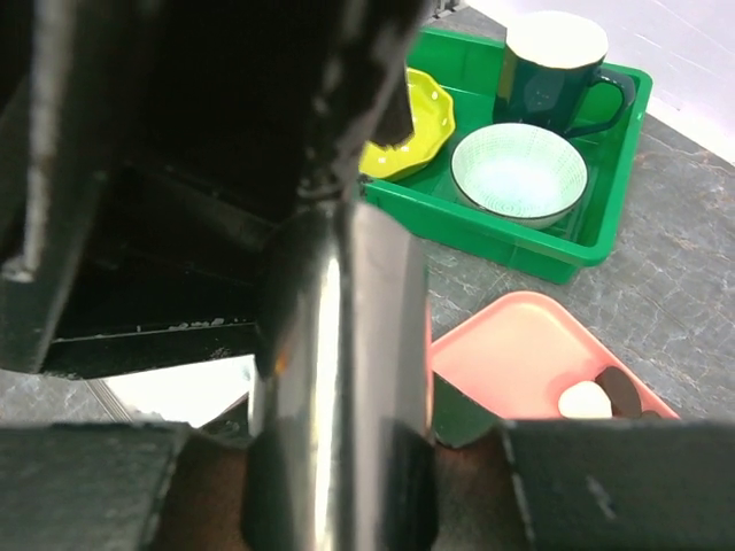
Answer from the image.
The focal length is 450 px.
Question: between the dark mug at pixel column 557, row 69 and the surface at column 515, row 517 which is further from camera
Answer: dark mug at pixel column 557, row 69

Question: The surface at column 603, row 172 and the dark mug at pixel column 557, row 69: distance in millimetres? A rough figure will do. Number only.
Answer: 113

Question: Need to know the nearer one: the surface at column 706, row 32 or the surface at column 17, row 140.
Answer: surface at column 17, row 140

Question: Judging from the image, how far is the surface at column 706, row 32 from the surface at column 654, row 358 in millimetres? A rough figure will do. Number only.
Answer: 333

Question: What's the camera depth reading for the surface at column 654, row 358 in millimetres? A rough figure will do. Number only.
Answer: 340

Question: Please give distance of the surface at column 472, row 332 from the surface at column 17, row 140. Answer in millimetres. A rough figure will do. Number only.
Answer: 339

